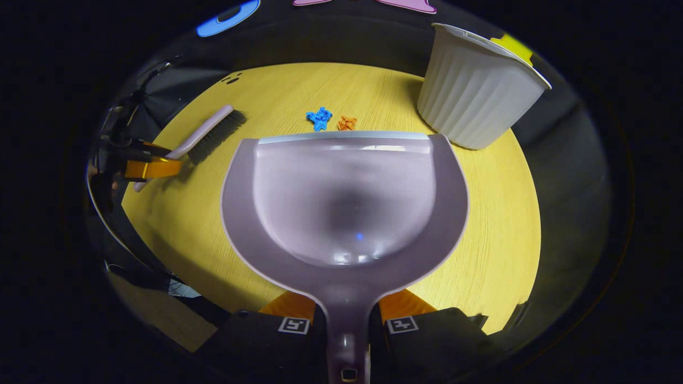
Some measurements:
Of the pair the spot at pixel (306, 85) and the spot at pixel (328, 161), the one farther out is the spot at pixel (306, 85).
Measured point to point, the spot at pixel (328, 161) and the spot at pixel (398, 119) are 21 centimeters apart.
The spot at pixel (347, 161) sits 17 centimeters from the camera.
